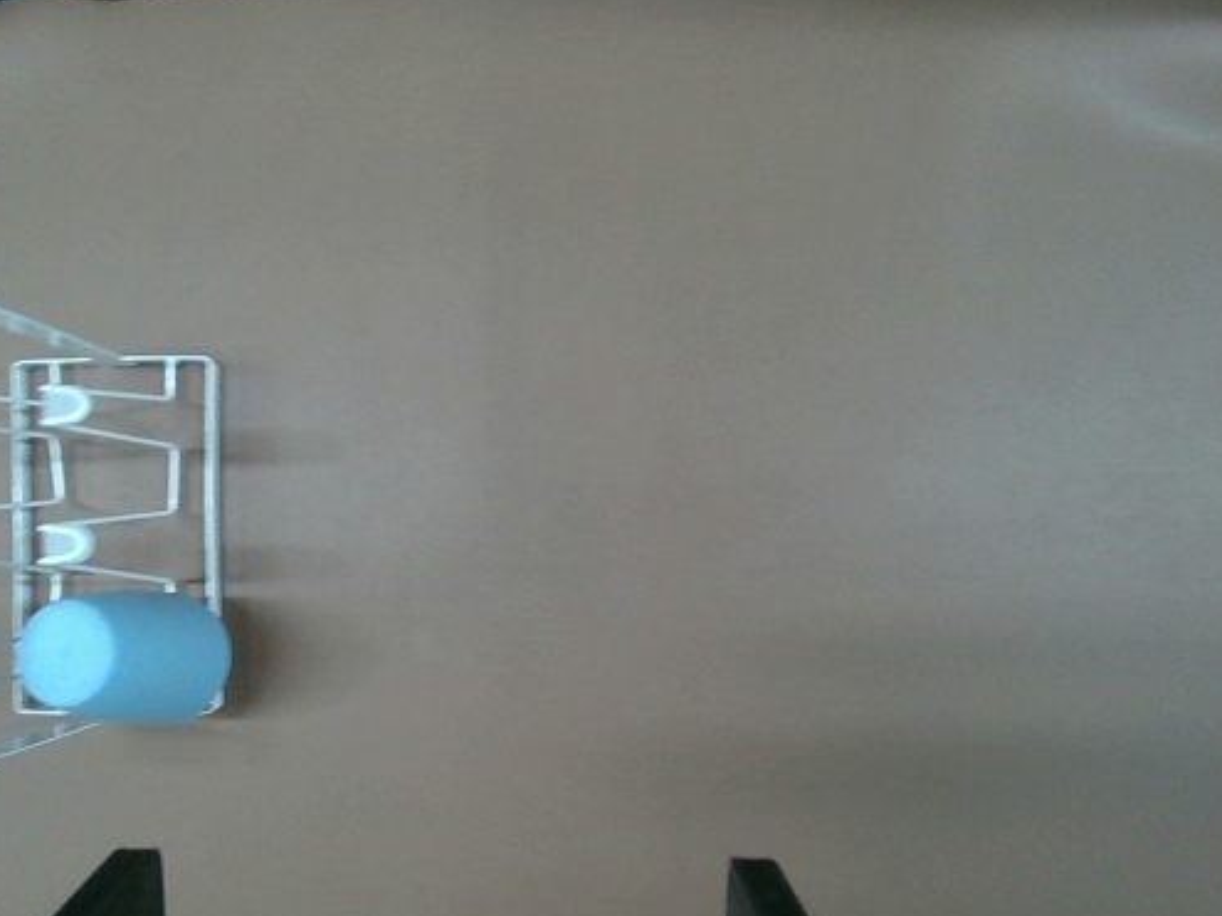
A puck slides from the cup horizontally toward the right border of the image. Will it go over the image's central vertical line?
yes
Which border of the frame, left or right, lies nearest the rack at (x=213, y=477)?
left
To push the cup off the nearer of the photo's left and right edges, which side of it do I poke, right or left?
right
Would the rack at (x=213, y=477) have to move leftward in the picture to reach its centre?
no
